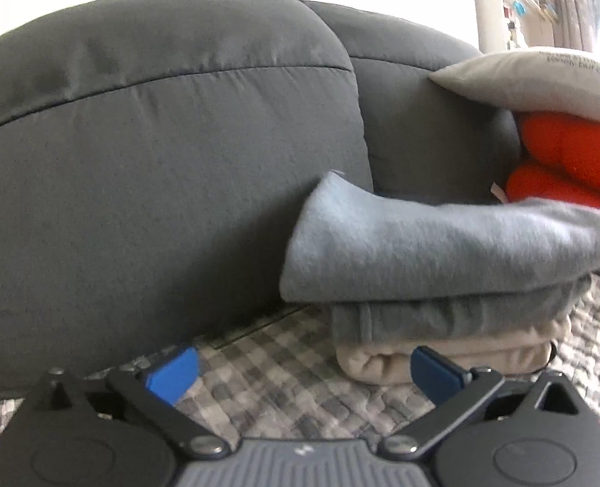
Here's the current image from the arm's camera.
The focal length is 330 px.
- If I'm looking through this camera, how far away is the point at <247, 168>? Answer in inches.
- Approximately 12.0 in.
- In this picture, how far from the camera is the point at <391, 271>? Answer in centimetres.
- Roughly 17.8 cm.
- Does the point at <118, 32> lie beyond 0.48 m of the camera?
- No
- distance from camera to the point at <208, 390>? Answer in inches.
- I'd estimate 9.5 in.
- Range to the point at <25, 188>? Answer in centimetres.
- Somewhere near 21.4 cm.
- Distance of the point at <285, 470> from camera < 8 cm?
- Yes
